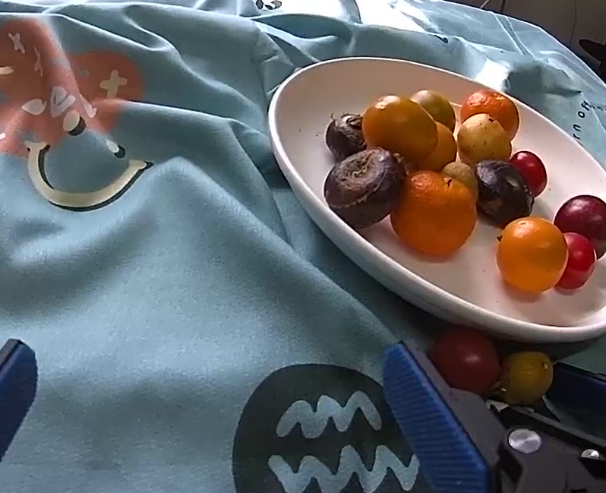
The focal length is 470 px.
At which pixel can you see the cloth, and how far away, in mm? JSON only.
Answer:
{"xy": [95, 264], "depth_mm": 190}

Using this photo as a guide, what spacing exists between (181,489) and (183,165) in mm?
160

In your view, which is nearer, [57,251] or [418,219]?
[57,251]

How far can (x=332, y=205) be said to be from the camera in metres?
0.221

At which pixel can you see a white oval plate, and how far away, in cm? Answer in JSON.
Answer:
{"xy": [311, 105], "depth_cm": 29.2}

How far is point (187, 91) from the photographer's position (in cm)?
28.2

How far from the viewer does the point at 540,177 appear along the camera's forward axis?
0.918 feet

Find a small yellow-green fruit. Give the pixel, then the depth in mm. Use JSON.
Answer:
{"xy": [528, 376], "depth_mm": 176}

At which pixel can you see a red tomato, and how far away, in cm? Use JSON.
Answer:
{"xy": [465, 359], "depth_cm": 17.4}

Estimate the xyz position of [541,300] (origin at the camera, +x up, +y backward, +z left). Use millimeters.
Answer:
(-30, -227, -130)

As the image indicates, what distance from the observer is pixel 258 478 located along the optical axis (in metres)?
0.149

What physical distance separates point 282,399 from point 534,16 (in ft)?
4.291

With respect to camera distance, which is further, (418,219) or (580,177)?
(580,177)

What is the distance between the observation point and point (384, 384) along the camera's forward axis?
0.397 ft

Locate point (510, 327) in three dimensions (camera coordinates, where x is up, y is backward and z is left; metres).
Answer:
(-0.032, -0.172, -0.084)

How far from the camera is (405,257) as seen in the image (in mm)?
227

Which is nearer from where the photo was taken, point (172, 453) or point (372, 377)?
point (172, 453)

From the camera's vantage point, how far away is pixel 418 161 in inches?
9.35

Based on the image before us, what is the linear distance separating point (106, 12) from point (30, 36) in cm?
7.2

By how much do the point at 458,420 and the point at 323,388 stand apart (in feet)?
0.303

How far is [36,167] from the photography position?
0.220m
